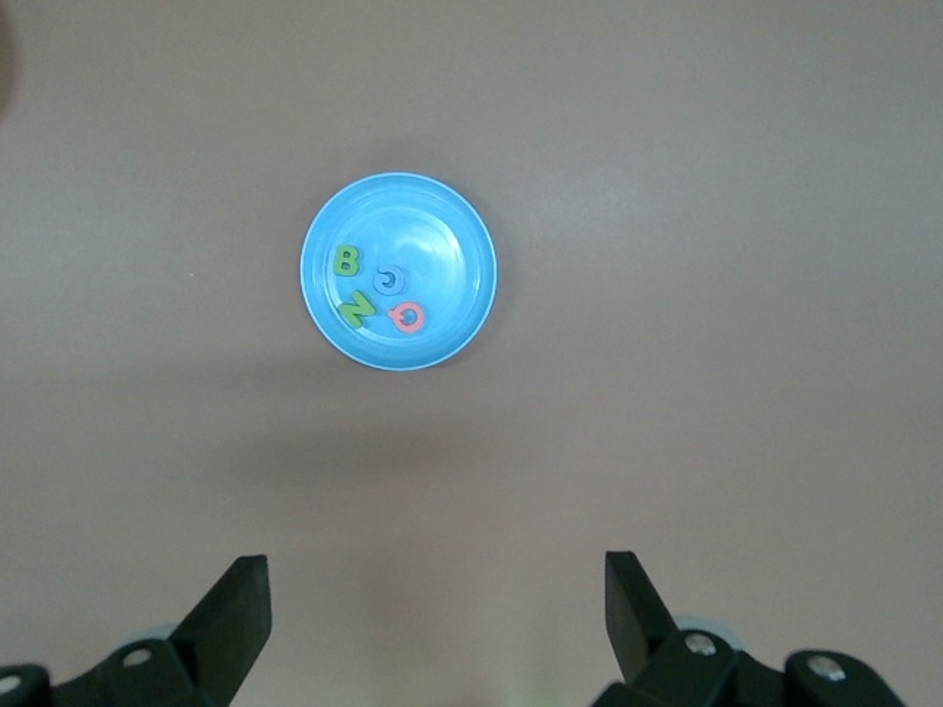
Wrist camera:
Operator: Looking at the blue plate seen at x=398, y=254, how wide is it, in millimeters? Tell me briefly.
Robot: The span of the blue plate seen at x=398, y=254 from edge to edge is 199 millimeters.
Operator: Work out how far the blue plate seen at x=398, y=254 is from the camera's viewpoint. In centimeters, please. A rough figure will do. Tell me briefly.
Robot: Looking through the camera, the blue plate seen at x=398, y=254 is about 59 centimeters away.
